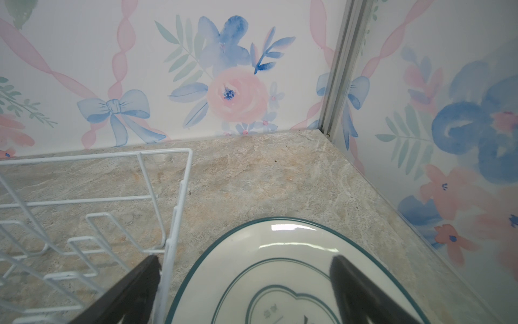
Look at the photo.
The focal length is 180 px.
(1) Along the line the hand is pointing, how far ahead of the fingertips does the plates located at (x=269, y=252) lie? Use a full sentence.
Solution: The forward offset of the plates located at (x=269, y=252) from the gripper's fingertips along the tool axis is 6.9cm.
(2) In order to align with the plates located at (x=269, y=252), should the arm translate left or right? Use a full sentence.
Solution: To reach the plates located at (x=269, y=252), the hand has to go right.
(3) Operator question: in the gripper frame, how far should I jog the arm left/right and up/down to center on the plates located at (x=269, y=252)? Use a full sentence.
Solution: The alignment correction needed for the plates located at (x=269, y=252) in the gripper's own frame is 2.7cm to the right and 8.0cm down.
